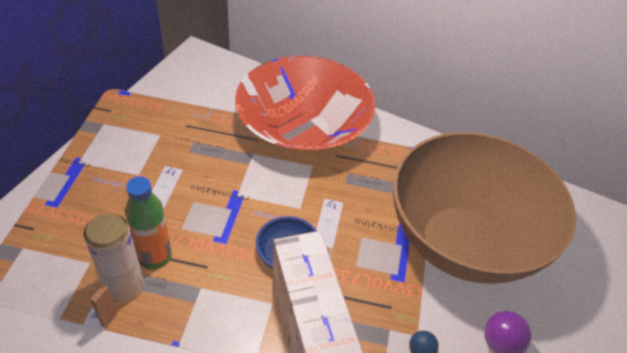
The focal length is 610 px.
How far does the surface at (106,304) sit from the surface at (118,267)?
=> approx. 54 mm
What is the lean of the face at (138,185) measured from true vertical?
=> approx. 90°
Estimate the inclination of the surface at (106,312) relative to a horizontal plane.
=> approx. 90°
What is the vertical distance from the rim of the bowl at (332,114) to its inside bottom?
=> approx. 67 mm
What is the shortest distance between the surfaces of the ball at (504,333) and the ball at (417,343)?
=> approx. 62 mm
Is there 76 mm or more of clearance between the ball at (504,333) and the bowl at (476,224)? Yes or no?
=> no
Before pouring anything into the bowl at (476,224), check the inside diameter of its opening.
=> approx. 244 mm
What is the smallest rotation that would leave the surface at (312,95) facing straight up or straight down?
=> approx. 45°
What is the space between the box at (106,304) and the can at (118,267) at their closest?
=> approx. 12 mm
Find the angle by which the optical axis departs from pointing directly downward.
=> approx. 42°
